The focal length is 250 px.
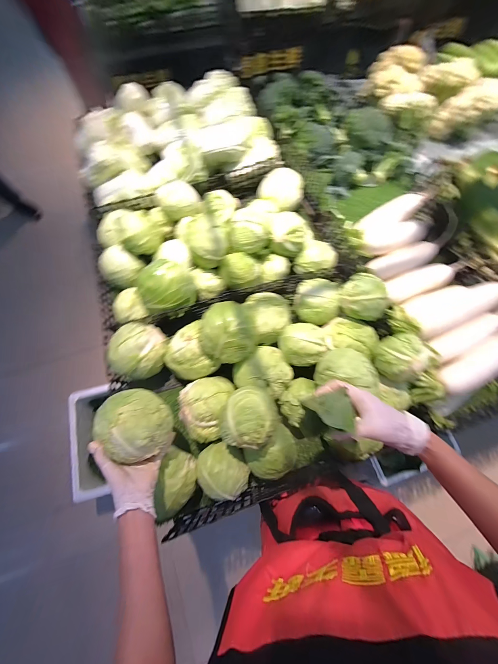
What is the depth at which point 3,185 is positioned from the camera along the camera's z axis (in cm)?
179.3

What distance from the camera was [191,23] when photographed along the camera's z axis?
1.38 m

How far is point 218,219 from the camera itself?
2.353 feet

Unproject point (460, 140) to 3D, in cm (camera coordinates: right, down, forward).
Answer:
(87.4, -79.2, 102.8)

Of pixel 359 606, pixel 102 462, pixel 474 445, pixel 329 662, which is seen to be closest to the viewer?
pixel 329 662

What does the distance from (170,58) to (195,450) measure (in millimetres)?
2057

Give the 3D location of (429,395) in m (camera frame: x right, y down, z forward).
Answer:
(0.439, 0.155, 0.604)

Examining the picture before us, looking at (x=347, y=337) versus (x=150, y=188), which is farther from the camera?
(x=150, y=188)

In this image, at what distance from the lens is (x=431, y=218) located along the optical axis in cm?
81.6

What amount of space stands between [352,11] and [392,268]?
2.13 m

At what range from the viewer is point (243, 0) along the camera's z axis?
4.518ft

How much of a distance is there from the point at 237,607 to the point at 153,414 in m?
0.30

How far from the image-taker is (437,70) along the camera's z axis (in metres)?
0.96

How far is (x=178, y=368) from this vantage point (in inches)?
24.79

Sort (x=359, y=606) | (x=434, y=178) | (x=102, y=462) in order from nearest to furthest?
(x=359, y=606) < (x=102, y=462) < (x=434, y=178)

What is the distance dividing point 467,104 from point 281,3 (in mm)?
1374

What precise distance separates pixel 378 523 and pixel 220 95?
4.711 ft

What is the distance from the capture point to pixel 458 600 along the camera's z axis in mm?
204

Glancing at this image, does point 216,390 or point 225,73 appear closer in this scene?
point 216,390

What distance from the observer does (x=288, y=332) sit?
0.62 m

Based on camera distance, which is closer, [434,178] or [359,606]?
[359,606]

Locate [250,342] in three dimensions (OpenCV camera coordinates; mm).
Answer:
(2, 25, 592)

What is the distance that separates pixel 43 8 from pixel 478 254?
88.53 inches
